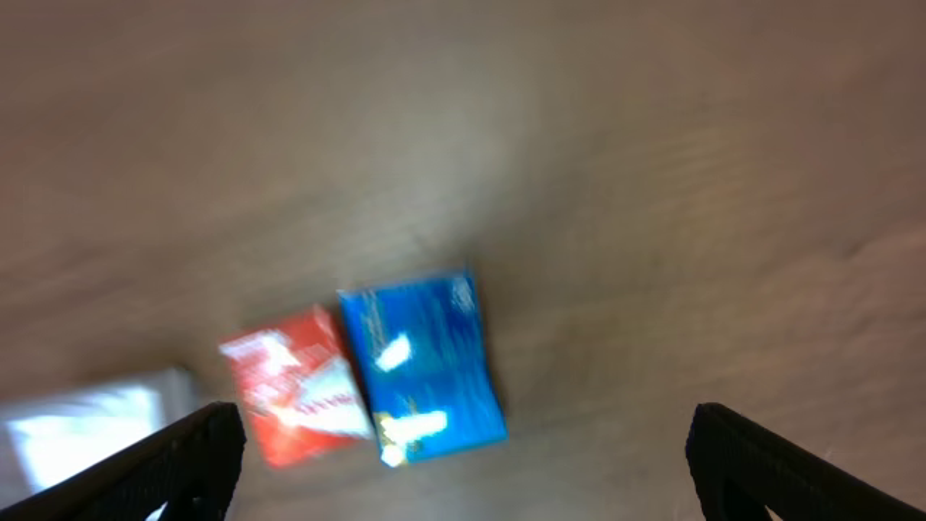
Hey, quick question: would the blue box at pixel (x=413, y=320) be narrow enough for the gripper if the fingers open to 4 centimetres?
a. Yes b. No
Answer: b. No
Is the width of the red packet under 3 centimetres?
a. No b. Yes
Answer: a. No
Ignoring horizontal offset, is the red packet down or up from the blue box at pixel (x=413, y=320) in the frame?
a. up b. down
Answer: b. down
